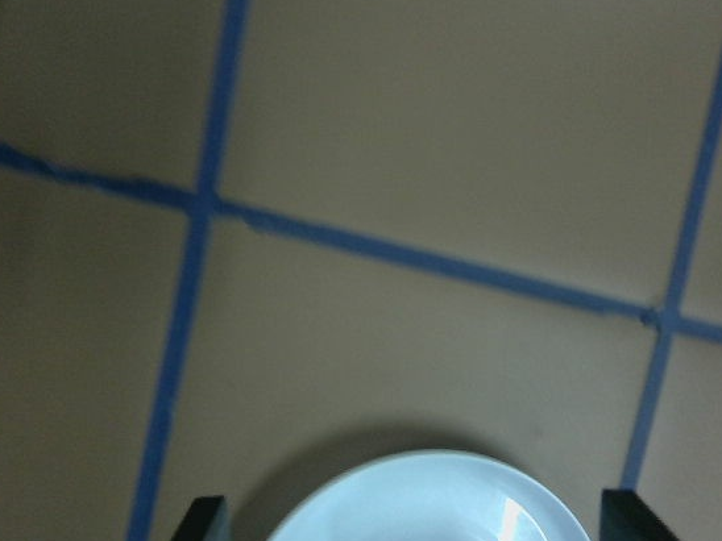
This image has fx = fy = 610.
Point (604, 82) is at a depth of 0.30 m.
Point (438, 319) lies at roughly 0.30 m from the camera.
The distance from the camera to point (58, 340) is 0.27 m.
The image puts point (395, 296) at a depth of 0.29 m.
The range from the camera to point (485, 254) is 0.30 m.
Point (585, 499) lies at roughly 0.32 m from the camera.
